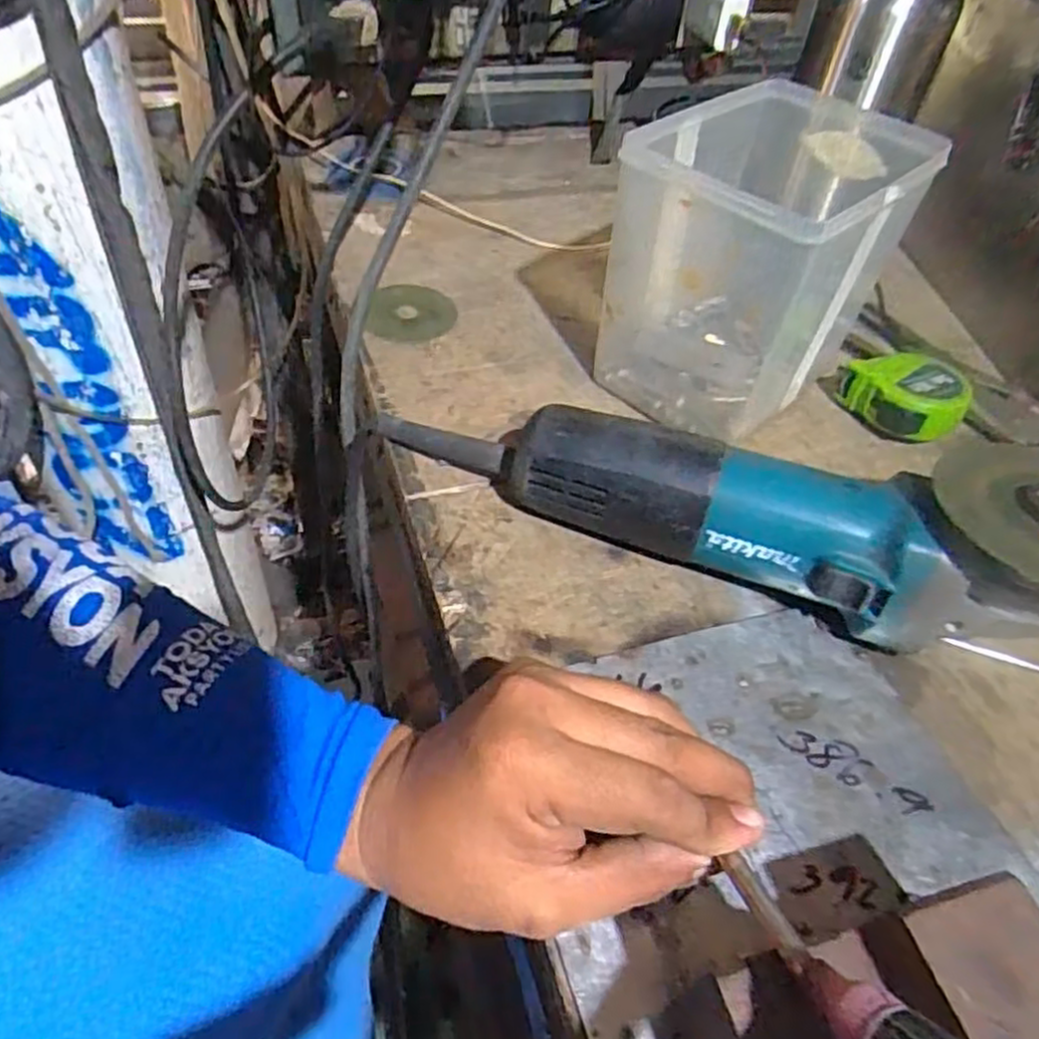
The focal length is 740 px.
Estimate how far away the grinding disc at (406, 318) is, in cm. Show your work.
Edge pixels: (368, 315), (457, 315)
Actual size ≈ 6.5 cm
Apparent size = 457 − 368 = 89 px
Depth = focal length × actual size ÷ apparent size = 740 × 6.5 ÷ 89 = 54.0 cm
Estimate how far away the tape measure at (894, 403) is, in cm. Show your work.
Edge pixels: (835, 379), (971, 406)
Actual size ≈ 9.1 cm
Apparent size = √((971 − 835)² + (406 − 379)²) = 139 px
Depth = focal length × actual size ÷ apparent size = 740 × 9.1 ÷ 139 = 48.4 cm
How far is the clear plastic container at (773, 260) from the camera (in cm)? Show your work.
Edge pixels: (815, 91), (637, 412)
Actual size ≈ 23.2 cm
Apparent size = √((815 − 637)² + (412 − 91)²) = 367 px
Depth = focal length × actual size ÷ apparent size = 740 × 23.2 ÷ 367 = 46.8 cm
